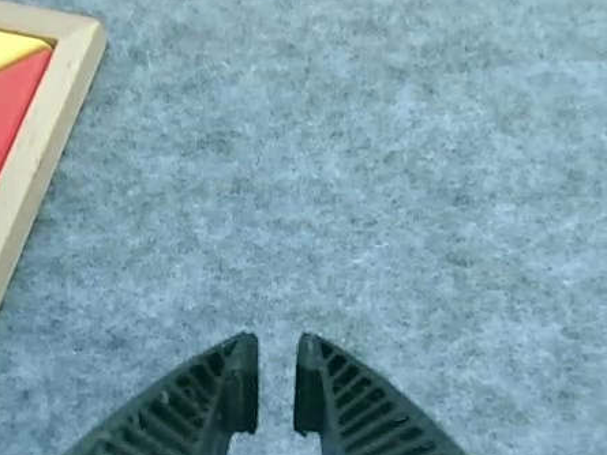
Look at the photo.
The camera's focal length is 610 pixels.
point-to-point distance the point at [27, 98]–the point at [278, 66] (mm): 71
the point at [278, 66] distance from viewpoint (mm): 183
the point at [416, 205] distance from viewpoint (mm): 167
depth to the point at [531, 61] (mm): 181
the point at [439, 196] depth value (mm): 167
